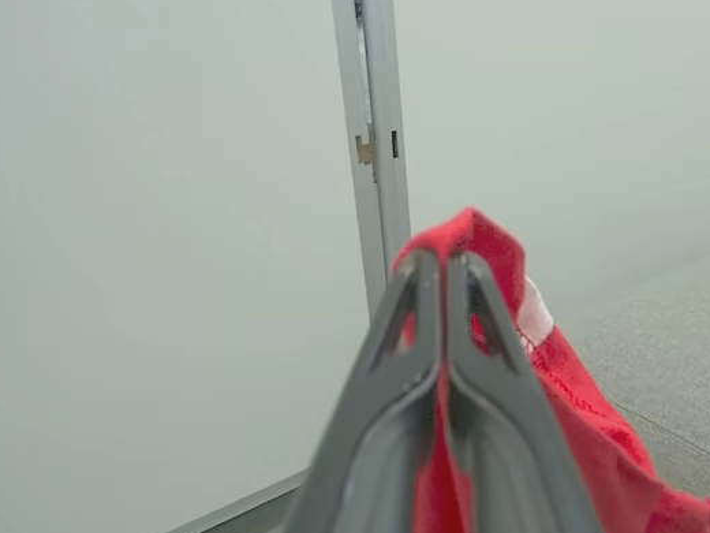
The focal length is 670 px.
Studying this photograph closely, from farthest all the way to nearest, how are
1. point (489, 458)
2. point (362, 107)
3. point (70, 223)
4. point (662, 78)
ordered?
point (662, 78) > point (362, 107) > point (70, 223) > point (489, 458)

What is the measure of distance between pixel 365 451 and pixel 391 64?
0.803 meters

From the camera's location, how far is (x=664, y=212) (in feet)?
3.768

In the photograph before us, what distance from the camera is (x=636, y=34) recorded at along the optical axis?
3.320ft

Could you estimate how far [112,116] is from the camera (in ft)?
2.276

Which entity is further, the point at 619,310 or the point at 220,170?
the point at 220,170

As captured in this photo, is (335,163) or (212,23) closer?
(212,23)

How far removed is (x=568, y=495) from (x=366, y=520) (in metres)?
0.020

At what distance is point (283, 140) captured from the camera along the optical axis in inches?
31.01

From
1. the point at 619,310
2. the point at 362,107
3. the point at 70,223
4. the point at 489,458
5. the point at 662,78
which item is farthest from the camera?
the point at 662,78

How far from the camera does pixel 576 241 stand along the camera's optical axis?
41.64 inches

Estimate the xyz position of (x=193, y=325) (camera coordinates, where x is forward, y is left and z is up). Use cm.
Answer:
(79.0, 18.2, -6.7)

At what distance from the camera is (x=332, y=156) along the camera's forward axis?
32.40 inches

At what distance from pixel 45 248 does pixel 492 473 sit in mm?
702

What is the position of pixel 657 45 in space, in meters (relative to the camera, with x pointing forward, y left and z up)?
(1.043, -0.497, 0.363)

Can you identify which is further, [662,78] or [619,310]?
[662,78]

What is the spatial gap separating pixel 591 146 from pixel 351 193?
0.427m

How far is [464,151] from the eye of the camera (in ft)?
2.991

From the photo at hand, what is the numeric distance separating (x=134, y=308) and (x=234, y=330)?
0.118 m

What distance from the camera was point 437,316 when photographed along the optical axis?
0.285 ft

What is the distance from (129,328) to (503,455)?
733mm

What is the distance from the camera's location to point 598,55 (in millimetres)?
985

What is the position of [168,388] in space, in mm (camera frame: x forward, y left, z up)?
(794, 210, -139)
